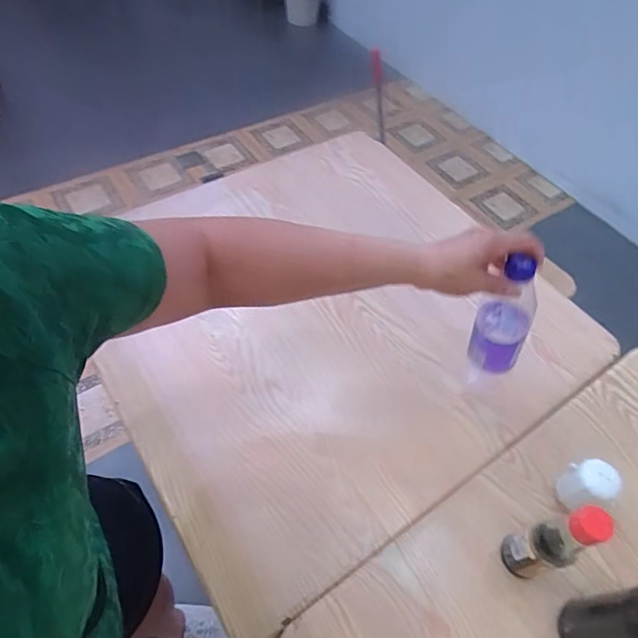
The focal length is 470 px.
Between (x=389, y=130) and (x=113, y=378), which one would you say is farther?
(x=389, y=130)

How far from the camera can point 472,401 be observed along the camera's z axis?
2.131ft

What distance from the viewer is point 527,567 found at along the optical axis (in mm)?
489

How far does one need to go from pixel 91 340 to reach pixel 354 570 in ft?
1.27

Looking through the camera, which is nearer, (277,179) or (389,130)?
(277,179)

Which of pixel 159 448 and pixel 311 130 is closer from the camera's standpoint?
pixel 159 448

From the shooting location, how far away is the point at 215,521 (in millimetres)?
559

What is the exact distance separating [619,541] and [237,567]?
0.45 meters

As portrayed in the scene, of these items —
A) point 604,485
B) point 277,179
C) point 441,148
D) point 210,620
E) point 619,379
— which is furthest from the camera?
point 441,148

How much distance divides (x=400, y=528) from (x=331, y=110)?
2.12 m

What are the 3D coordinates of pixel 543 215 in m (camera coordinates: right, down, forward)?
(1.026, -0.473, 2.110)

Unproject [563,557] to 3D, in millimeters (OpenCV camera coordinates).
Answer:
(230, 224, 429)

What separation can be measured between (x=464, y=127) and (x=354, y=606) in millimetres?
2418

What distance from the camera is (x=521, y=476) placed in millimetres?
584

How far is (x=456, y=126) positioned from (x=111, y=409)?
2320 mm

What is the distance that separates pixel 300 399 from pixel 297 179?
19.14 inches

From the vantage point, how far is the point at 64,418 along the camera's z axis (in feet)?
0.83

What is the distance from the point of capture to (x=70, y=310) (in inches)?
11.04

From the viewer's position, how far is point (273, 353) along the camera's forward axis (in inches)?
27.55

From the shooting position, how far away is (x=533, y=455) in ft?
1.97

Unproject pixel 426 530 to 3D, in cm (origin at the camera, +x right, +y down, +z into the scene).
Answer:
(12.7, 25.0, 54.7)

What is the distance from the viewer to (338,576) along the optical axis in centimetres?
52.0

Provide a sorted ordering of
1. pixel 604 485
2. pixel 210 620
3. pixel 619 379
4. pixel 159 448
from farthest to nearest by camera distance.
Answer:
pixel 210 620 > pixel 619 379 > pixel 159 448 > pixel 604 485
